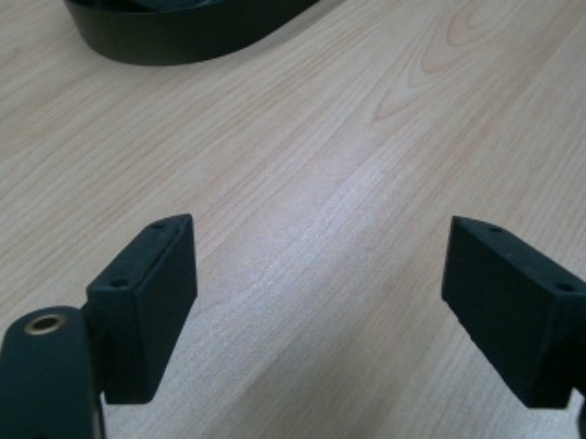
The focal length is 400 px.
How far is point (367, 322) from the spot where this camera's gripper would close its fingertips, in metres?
0.040

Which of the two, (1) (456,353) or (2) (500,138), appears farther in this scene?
(2) (500,138)

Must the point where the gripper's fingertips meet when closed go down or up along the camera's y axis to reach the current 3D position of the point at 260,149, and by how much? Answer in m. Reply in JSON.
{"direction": "up", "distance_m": 0.040}

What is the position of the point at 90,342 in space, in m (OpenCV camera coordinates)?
(-0.033, 0.020, 0.063)

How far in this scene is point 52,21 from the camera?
270mm

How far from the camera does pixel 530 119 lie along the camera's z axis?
7.31 inches

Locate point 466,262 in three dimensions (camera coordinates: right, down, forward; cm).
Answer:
(4.0, 1.0, 9.2)

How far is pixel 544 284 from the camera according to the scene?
7.0 centimetres

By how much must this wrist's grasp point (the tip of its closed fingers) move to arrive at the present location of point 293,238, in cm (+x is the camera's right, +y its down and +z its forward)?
(-0.6, 0.0, 4.2)

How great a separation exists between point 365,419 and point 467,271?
5.8cm

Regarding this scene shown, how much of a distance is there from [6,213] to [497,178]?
0.699 feet

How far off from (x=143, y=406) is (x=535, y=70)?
9.19 inches

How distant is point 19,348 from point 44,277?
0.110 meters

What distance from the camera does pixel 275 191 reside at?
170 millimetres

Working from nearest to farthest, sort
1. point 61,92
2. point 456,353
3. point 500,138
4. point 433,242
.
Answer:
point 456,353, point 433,242, point 500,138, point 61,92

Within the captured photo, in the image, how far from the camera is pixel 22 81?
23.0 centimetres

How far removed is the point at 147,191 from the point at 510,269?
5.75 inches

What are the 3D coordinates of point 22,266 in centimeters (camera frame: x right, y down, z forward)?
(-10.9, 1.9, 15.6)

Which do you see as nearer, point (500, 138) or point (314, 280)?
point (314, 280)

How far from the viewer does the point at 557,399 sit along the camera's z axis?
7.2 cm

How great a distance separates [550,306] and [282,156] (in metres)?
0.131

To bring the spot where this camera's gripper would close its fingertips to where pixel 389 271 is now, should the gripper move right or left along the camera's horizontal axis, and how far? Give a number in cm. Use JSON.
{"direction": "right", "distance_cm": 2.8}

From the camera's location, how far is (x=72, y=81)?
227 mm

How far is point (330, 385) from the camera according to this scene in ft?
0.408

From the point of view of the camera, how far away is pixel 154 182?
7.00 inches

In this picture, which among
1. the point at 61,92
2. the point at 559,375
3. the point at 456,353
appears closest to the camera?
the point at 559,375

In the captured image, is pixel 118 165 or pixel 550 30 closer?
pixel 118 165
